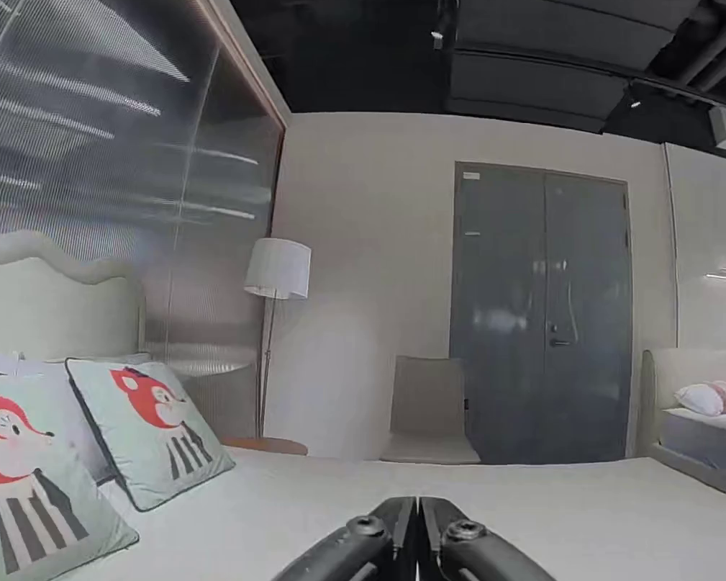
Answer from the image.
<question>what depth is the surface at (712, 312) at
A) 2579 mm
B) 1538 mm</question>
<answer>A</answer>
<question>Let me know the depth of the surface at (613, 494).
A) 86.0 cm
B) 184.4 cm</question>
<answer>A</answer>
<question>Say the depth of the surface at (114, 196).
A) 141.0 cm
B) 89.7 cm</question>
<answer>A</answer>
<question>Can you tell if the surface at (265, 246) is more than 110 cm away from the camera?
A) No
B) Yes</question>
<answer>B</answer>
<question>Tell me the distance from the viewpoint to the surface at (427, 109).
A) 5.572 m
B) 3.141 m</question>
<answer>B</answer>
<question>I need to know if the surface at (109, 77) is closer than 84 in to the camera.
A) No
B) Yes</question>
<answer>B</answer>
